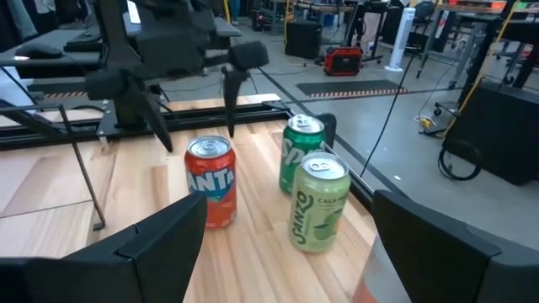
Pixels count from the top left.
Question: Going left to right through the image, is the red can @ <210, 156> the first of the red can @ <210, 156> and the green can @ <322, 181> you would count?
Answer: yes

Question: Suppose the picture is reflected across a vertical line. Would the red can @ <210, 156> then sit to the left or right of the green can @ <322, 181>?
Answer: right

